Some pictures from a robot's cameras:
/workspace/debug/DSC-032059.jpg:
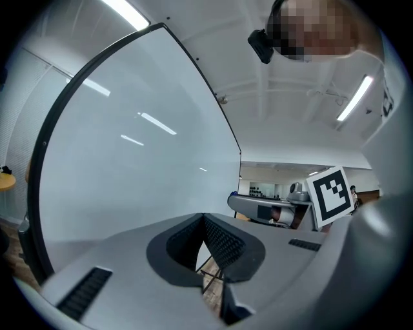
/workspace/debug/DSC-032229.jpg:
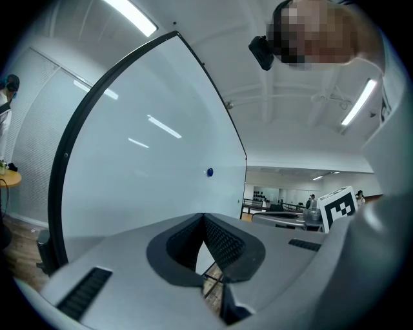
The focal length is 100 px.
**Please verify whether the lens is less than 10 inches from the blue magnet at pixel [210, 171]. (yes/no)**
no

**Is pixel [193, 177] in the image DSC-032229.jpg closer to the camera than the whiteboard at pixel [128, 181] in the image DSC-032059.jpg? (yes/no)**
no

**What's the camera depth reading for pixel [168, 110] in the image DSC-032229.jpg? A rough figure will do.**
8 inches

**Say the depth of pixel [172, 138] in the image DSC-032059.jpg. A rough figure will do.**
9 inches

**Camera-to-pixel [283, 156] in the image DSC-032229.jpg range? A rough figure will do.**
95 inches

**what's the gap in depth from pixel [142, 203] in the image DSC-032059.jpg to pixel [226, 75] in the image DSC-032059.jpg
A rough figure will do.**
57 inches

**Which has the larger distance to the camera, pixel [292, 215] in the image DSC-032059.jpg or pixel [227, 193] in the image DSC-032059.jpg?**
pixel [227, 193] in the image DSC-032059.jpg

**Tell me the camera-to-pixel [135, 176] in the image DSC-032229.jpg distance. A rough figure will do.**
6 inches

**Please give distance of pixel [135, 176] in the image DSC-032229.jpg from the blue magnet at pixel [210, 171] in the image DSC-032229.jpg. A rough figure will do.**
10 inches

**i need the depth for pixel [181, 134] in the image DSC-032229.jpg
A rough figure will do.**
10 inches

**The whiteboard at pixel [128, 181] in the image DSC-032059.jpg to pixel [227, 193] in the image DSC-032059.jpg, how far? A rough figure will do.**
23 inches

